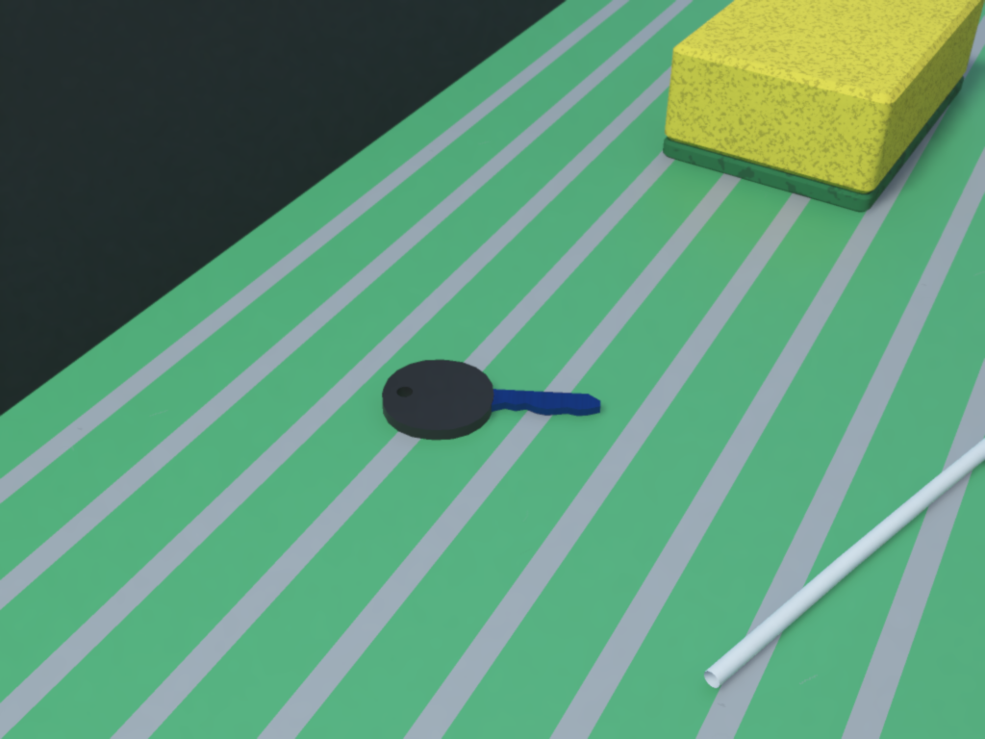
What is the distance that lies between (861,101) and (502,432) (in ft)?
0.503

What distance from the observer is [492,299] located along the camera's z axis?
0.330 m

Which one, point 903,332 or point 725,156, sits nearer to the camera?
point 903,332

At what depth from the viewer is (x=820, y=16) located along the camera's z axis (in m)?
0.391

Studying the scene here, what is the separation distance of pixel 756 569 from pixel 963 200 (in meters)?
0.180

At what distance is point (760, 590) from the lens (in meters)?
0.248

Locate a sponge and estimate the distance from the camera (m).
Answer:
(817, 90), 0.354 m

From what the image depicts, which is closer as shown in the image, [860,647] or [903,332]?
[860,647]

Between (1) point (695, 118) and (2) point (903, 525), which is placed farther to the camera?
(1) point (695, 118)

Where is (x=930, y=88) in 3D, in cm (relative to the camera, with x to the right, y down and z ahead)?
(14.1, -9.1, 38.5)

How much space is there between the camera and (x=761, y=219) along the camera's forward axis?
0.365 meters

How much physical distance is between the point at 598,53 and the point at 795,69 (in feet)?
0.391

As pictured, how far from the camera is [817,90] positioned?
1.161ft

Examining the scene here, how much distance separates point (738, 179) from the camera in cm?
38.4

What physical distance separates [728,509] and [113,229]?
0.351 meters

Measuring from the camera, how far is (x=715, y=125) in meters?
0.379

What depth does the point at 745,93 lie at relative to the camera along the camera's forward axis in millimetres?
367

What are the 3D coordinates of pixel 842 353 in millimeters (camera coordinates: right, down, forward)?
(91, -4, 312)
